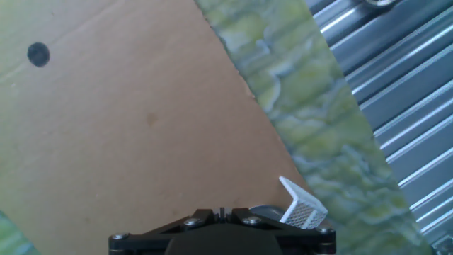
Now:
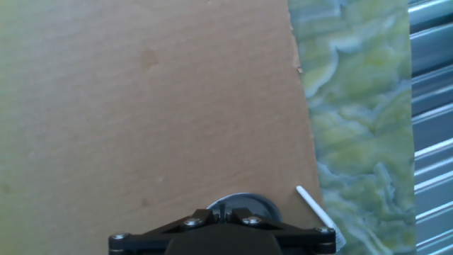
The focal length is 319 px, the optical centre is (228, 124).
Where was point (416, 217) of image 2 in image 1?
[400, 183]
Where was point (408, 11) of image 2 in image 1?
[321, 32]
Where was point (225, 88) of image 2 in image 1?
[204, 121]
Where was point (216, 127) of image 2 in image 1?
[207, 149]
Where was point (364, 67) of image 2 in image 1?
[302, 80]
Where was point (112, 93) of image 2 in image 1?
[134, 144]
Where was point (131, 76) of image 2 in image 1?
[142, 131]
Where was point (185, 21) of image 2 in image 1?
[165, 88]
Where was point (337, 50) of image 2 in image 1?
[276, 75]
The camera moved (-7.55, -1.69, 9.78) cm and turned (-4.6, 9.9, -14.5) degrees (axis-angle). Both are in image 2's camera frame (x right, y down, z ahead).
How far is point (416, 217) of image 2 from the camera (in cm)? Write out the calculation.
Same point in image 1: (400, 183)
Lens distortion: small
Corrected for the turn = (400, 183) rotated by (4.6, -9.9, 14.5) degrees = (318, 185)
Disparity in x = 318 − 416 = -98 px
Pixels from centre = 318 − 228 = 90 px
Depth = (focal length × move right − pixels from centre × move ahead) / disparity = (319 × (-7.55) − 90 × 9.78) / (-98) = (-2408.45 − 880.2) / (-98) = -3288.65 / (-98) = 33.6 cm
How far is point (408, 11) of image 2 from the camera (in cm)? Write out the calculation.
Same point in image 1: (321, 32)
Lens distortion: small
Corrected for the turn = (321, 32) rotated by (4.6, -9.9, 14.5) degrees = (288, 27)
Disparity in x = 288 − 408 = -120 px
Pixels from centre = 288 − 228 = 60 px
Depth = (focal length × move right − pixels from centre × move ahead) / disparity = (319 × (-7.55) − 60 × 9.78) / (-120) = (-2408.45 − 586.8) / (-120) = -2995.25 / (-120) = 25.0 cm
